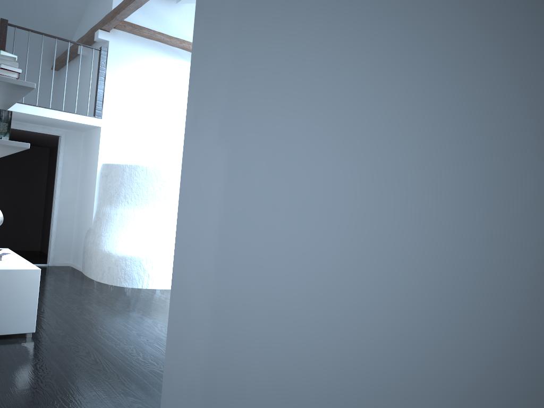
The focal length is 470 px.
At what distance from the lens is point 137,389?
2.67 m

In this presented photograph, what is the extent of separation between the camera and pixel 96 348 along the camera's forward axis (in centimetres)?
335

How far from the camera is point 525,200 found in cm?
38

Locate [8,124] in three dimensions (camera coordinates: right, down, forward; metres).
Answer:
(-1.92, -0.58, 3.43)

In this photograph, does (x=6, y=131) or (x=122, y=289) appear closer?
(x=6, y=131)

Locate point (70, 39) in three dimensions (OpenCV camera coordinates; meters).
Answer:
(-3.61, -2.95, 8.43)

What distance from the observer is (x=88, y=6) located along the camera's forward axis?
25.6 ft

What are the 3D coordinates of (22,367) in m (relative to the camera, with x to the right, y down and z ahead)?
(-1.52, 0.99, 2.87)

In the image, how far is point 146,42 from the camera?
7.12 meters

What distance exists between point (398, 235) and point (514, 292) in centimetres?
12

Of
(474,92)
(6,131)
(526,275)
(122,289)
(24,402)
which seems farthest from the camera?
(122,289)

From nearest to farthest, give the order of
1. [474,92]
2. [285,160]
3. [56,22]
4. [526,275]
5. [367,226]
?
[526,275] < [474,92] < [367,226] < [285,160] < [56,22]

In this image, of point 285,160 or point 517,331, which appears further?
point 285,160

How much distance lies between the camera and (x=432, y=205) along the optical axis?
0.45 m

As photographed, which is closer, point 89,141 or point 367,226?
point 367,226

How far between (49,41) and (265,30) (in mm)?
9055

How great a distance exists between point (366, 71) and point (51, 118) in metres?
6.73

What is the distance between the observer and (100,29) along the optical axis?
673cm

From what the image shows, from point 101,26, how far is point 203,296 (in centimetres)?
684

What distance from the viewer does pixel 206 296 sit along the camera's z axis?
76cm

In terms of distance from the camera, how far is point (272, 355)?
0.62 meters

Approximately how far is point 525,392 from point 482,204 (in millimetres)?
153

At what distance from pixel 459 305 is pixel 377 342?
10 centimetres
